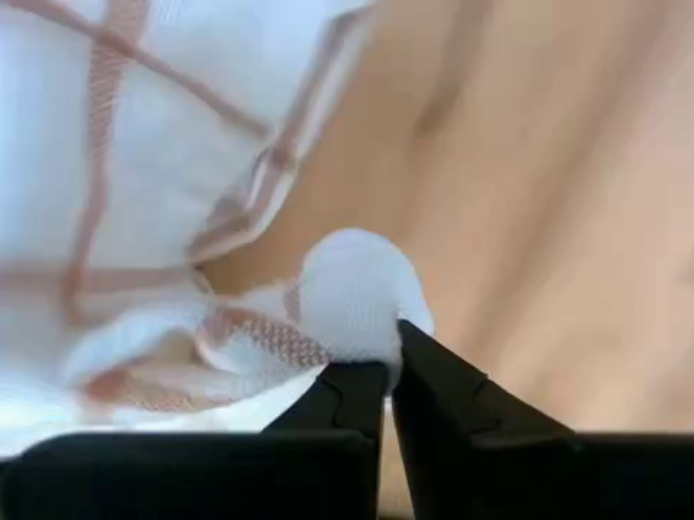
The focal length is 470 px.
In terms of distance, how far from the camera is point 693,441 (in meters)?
0.035

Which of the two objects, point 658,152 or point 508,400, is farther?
point 658,152

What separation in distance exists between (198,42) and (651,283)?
0.224 meters

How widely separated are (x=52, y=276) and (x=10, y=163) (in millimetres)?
40

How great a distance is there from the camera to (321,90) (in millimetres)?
172

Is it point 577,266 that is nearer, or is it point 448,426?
point 448,426

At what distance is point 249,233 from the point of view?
19.3cm

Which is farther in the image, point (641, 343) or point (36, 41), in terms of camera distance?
point (641, 343)

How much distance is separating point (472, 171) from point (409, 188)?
0.027 metres

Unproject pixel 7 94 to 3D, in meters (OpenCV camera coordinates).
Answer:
(-0.104, -0.051, 0.143)

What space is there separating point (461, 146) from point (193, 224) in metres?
0.112

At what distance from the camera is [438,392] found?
71 millimetres

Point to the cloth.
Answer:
(388,379)

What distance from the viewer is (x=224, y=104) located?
0.163 metres

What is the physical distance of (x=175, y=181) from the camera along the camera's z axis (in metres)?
0.171

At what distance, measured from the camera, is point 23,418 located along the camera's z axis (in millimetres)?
164

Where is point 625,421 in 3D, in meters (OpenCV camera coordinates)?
(0.150, 0.087, 0.249)

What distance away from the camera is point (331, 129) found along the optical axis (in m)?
0.182
